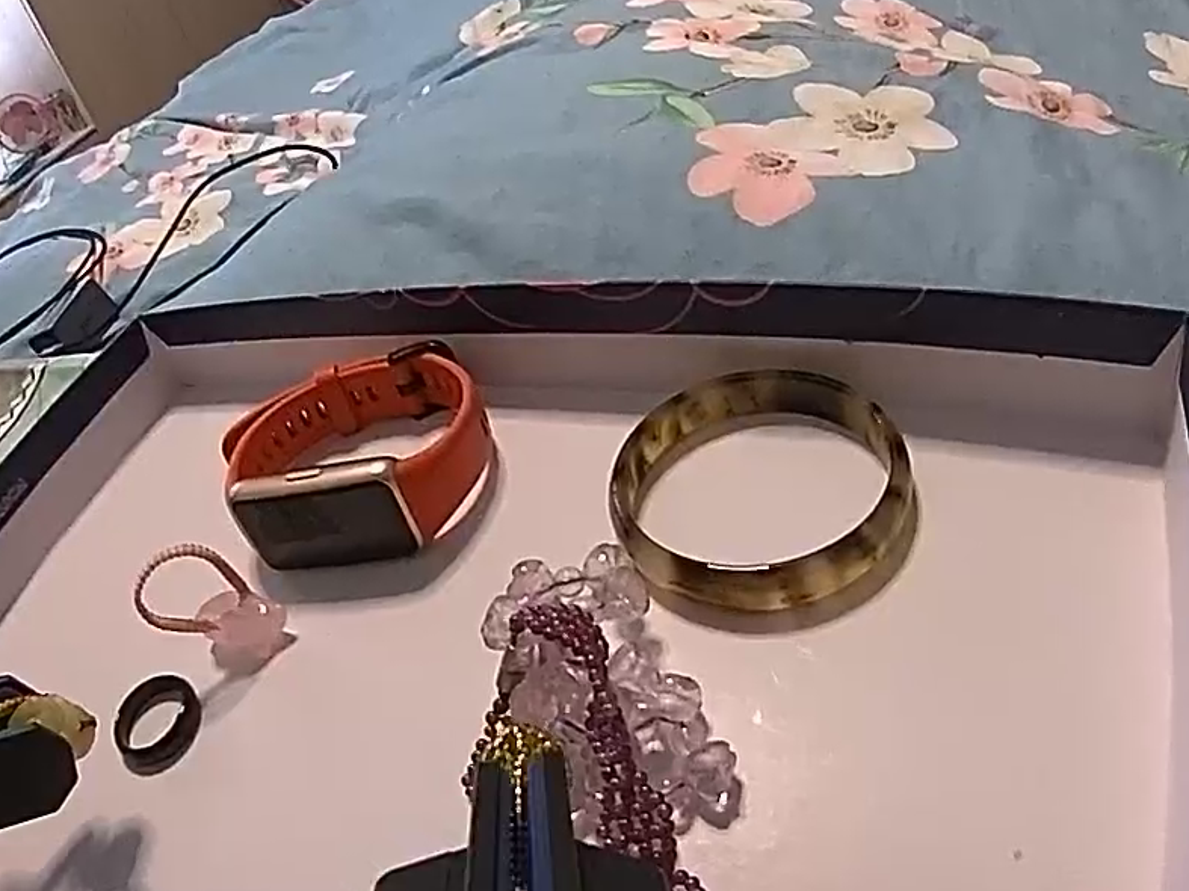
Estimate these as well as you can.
Question: If only the left half of the picture were blacked out, would the orange watch be mostly blacked out too?
Answer: yes

Question: Assuming grippers parked at each side edge of the image and the closer one picks things up, will the right gripper pick up the orange watch?
Answer: no

